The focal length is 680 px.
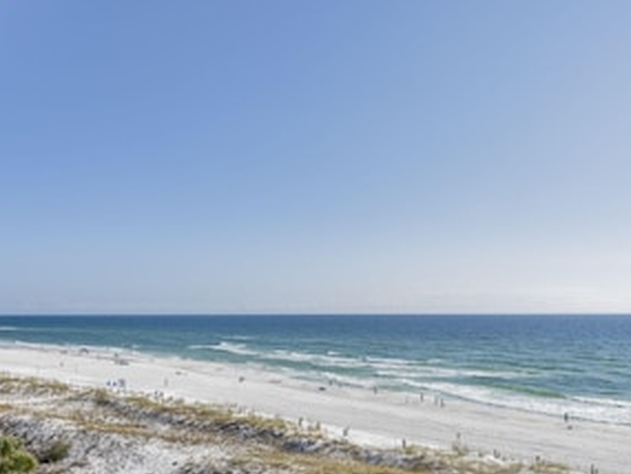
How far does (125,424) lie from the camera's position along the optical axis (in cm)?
3306

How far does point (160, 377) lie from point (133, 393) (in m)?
11.2

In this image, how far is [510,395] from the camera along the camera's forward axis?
48.1 meters

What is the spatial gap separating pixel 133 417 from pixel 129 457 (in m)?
9.76

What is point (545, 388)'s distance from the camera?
51.2 meters

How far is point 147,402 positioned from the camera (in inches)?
1504

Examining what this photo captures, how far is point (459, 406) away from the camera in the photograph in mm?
43364

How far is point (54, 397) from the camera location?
1605 inches

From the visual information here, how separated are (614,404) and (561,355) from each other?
32148 mm

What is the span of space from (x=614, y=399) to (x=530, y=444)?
1745 cm

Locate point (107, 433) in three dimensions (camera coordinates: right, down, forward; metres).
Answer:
(-8.80, 8.41, 28.21)

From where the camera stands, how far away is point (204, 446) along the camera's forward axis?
2690cm

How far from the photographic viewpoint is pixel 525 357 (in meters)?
74.0

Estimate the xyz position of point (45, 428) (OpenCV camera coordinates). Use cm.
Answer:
(-1185, 853, 2937)

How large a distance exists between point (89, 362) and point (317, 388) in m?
30.2

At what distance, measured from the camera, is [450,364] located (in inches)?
2748

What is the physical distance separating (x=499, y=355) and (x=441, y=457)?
53.7 metres

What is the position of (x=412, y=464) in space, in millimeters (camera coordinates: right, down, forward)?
(3905, 9098, 25985)
